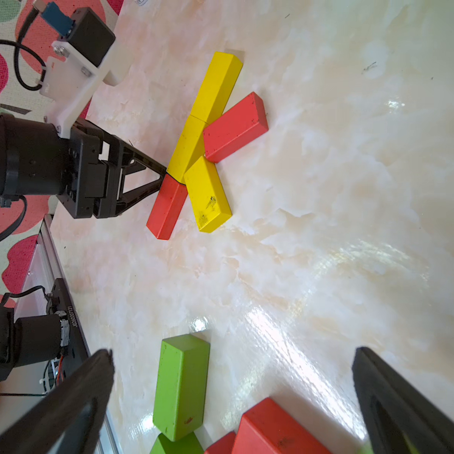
> The end red block located at 173,193 within 30 cm of the fingers' ends?
A. No B. Yes
B
> Is the green block located at 186,350 on the gripper's line, within 4 cm?
A. Yes B. No
B
> Range to the green block located at 186,350?
A. 13.8 cm B. 19.9 cm C. 9.6 cm D. 6.6 cm
B
